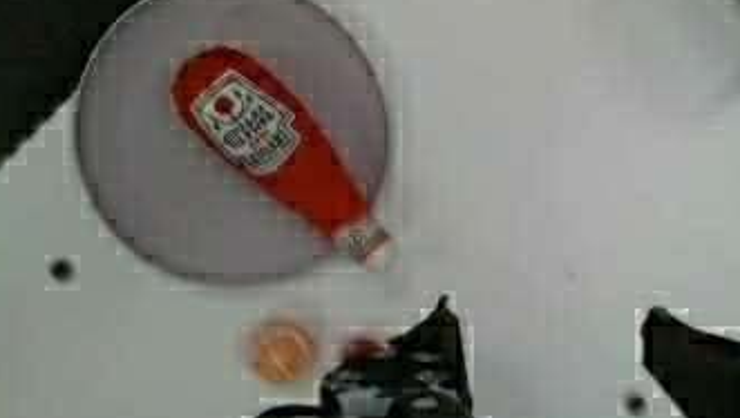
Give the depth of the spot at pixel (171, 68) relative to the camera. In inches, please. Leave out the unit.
21.7
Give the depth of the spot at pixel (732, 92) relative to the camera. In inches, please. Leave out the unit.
21.5
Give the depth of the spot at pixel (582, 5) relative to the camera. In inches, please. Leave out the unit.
21.8
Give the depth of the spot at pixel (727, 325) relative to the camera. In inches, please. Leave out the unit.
21.3
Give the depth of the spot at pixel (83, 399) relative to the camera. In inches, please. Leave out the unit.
22.3
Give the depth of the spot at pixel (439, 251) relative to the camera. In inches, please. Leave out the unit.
21.9
